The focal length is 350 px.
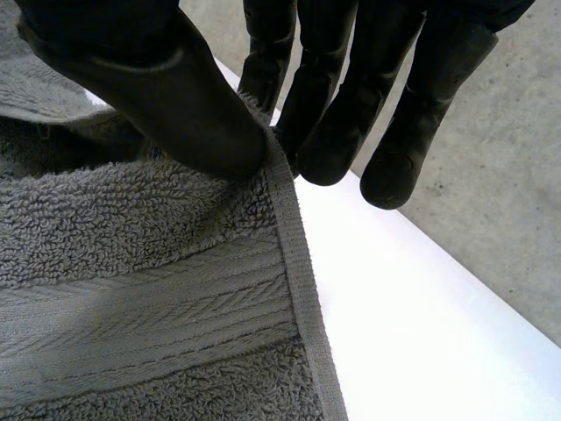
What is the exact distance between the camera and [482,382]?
361 millimetres

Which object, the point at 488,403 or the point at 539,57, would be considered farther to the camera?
the point at 539,57

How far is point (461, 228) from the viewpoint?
1.846 ft

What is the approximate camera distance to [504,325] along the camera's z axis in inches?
18.91

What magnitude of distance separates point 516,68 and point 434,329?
388mm

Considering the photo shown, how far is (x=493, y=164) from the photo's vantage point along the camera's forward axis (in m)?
0.53

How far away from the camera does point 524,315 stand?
533mm

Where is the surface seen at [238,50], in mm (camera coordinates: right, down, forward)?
(-83, -337, 738)

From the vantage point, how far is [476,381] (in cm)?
35.9

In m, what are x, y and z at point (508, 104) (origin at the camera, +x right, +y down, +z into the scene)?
(0.340, -0.151, 0.502)

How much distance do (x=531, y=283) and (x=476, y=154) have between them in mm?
214

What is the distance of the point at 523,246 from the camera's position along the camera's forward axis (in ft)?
1.71

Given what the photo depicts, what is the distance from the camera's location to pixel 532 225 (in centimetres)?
51.0

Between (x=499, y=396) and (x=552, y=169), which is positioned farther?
(x=552, y=169)

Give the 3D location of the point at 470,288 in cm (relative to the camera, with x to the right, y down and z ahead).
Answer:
(29.0, 12.2, 51.5)

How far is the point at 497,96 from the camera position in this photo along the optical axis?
0.51 meters

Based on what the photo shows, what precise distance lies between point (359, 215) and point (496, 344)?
24.0cm

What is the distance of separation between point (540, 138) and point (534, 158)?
29 millimetres

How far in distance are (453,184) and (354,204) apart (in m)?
0.17

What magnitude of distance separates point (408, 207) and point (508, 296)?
8.16 inches

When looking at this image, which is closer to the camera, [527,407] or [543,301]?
[527,407]
